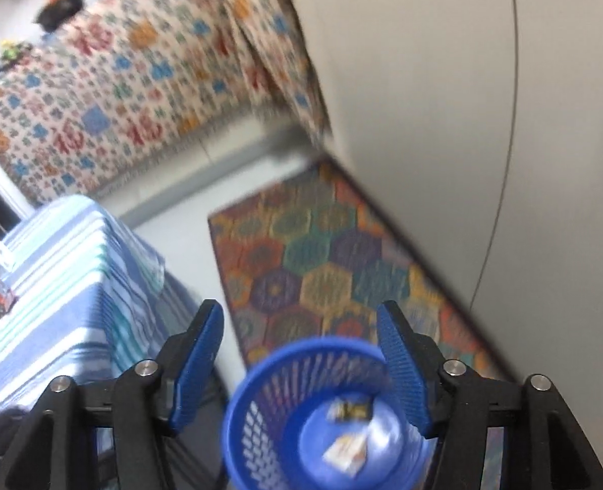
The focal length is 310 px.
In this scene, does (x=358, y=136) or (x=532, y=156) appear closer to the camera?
(x=532, y=156)

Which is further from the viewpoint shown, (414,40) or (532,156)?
(414,40)

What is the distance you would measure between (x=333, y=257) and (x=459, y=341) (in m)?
0.381

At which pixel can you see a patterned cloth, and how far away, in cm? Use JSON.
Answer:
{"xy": [148, 94], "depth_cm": 79.7}

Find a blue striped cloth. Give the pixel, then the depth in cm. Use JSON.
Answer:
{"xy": [63, 275], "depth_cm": 30.5}

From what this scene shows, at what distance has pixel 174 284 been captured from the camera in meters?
0.637

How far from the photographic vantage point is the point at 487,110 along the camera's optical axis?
9.84 inches

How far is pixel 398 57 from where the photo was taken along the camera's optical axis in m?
0.338

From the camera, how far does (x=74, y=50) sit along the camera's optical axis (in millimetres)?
592

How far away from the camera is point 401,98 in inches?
15.45

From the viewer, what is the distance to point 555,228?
22.9cm

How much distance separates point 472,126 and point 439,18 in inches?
4.84

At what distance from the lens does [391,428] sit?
19.28 inches

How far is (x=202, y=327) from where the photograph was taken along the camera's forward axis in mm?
100

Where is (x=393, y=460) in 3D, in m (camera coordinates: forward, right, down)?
(0.446, 0.166, 0.393)

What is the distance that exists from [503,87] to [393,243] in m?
0.575

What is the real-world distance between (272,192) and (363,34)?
0.699 meters

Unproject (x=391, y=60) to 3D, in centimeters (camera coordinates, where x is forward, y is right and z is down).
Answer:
(35.6, 12.4, -24.8)

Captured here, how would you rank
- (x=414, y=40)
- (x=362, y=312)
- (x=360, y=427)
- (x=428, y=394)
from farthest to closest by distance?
(x=362, y=312) > (x=360, y=427) > (x=414, y=40) > (x=428, y=394)
